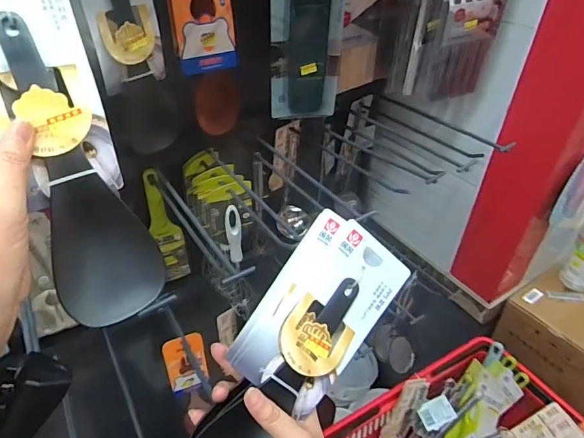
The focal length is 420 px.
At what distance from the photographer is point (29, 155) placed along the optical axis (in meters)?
0.234

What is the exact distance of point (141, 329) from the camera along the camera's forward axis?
1.173 m

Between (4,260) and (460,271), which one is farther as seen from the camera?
(460,271)

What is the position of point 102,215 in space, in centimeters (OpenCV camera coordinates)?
(-12.3, -0.3, 26.2)

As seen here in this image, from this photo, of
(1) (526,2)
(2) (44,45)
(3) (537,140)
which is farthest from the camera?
(3) (537,140)

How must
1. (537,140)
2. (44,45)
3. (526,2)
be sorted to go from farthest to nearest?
1. (537,140)
2. (526,2)
3. (44,45)

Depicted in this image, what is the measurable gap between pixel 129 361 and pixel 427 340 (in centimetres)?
80.2

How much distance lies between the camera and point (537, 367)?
0.962m

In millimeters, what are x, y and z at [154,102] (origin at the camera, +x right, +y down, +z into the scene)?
(-165, -139, 482)

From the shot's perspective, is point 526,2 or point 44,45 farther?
point 526,2

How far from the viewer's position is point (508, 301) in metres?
0.933

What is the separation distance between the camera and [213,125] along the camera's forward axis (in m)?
0.584

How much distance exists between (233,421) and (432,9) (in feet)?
1.961

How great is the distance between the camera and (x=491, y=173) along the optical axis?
819 mm

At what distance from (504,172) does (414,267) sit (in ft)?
0.921

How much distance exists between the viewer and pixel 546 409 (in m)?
0.846

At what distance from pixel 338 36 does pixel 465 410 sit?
766 millimetres

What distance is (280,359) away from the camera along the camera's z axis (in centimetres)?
34.3

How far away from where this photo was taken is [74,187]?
0.250 m

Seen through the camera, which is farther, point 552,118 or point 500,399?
point 500,399

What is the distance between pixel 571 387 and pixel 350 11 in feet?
2.809

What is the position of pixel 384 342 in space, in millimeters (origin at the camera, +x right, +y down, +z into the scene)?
(234, 314, 1112)

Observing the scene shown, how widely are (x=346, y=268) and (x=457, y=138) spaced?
0.555 meters
